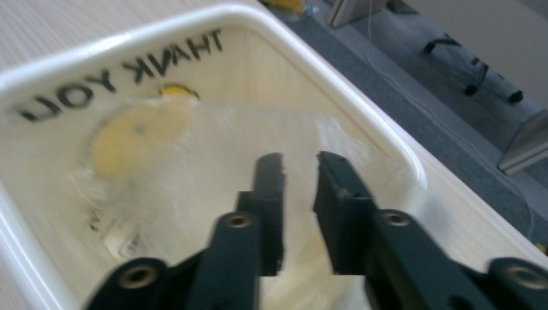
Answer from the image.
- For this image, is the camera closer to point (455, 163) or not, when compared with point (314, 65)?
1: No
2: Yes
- 1
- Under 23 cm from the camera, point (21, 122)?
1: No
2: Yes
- 2
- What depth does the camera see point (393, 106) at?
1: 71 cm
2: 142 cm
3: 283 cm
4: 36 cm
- 2
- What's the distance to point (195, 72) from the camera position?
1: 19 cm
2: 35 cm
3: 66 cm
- 1
